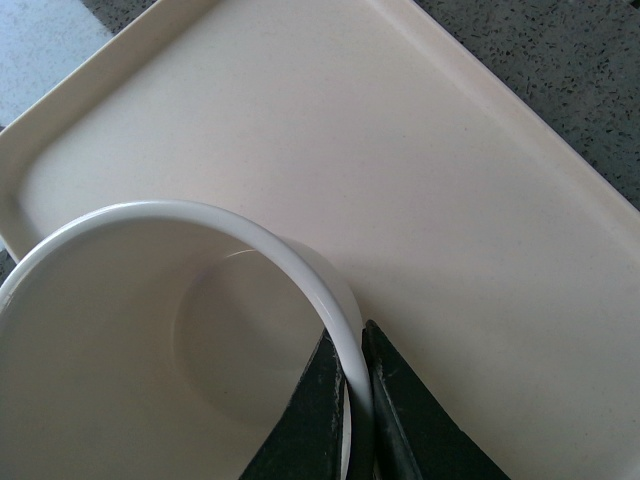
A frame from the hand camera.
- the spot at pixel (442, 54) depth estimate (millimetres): 187
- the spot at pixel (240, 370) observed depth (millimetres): 174
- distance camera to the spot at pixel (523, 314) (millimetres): 171
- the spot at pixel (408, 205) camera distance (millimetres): 182
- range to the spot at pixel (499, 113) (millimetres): 182
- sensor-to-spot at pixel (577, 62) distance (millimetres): 187
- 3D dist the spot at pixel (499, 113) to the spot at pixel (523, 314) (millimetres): 92
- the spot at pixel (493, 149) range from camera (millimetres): 182
